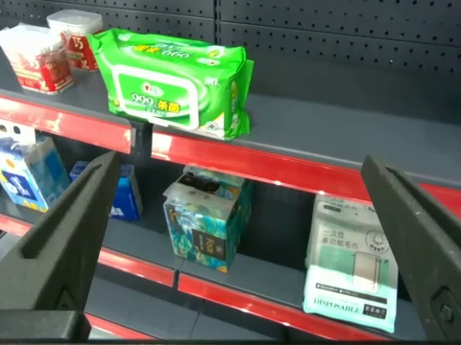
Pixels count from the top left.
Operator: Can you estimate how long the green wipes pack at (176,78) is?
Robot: It comes to about 18.3 cm.
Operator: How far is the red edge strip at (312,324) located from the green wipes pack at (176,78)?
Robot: 55.3 cm or so.
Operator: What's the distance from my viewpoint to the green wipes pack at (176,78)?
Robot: 36.1 cm or so.
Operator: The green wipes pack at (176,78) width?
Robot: I'd say 11.1 cm.
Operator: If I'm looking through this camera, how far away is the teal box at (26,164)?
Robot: The camera is 72.4 cm from the teal box at (26,164).
